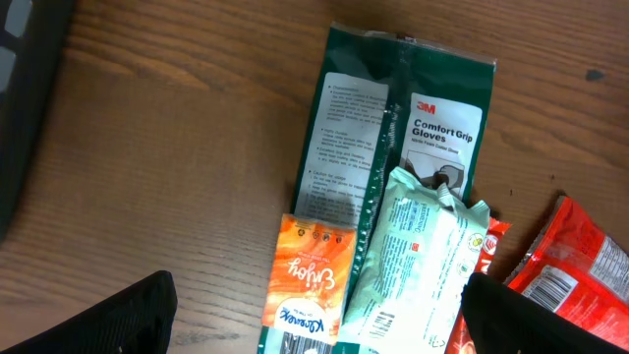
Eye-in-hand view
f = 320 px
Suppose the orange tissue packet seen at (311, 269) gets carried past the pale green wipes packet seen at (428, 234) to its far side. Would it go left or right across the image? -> Right
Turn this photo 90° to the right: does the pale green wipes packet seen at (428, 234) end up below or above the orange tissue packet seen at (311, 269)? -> Below
